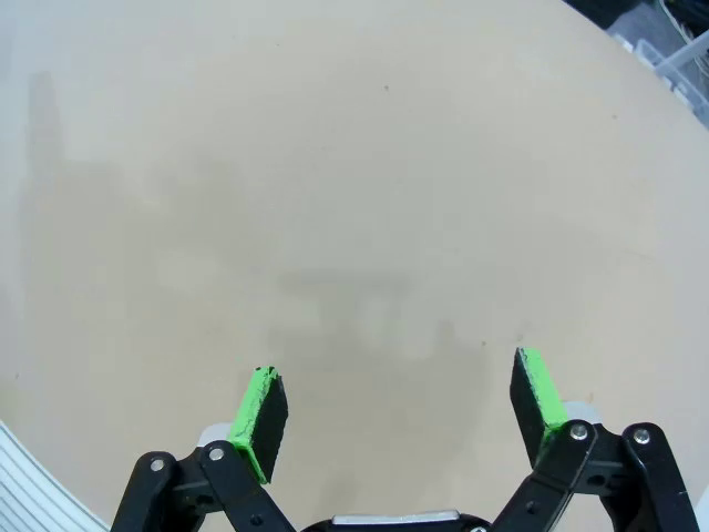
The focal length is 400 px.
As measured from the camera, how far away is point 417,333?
26.1 centimetres

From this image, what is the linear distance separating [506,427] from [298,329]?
161mm

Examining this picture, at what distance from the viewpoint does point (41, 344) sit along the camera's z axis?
0.230 meters

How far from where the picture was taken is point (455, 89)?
0.291m

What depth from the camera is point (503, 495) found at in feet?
0.822

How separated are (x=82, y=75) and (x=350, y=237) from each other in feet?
0.923

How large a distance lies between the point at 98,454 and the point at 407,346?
237 millimetres

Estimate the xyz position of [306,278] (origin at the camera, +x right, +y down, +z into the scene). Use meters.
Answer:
(-0.036, 0.004, 0.259)

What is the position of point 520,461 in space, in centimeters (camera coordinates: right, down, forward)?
(11.6, 13.8, 25.5)

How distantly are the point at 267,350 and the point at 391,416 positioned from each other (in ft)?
0.299

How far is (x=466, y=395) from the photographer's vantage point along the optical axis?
258mm

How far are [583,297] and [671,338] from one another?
0.119m

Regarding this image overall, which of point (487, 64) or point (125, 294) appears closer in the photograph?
point (125, 294)

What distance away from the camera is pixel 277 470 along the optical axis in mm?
238

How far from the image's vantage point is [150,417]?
234mm

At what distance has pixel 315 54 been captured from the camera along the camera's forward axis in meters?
0.285

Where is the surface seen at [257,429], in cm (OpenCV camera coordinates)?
(-2.8, 4.3, 10.2)

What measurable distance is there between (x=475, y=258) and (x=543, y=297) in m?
0.061

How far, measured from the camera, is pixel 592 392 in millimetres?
268
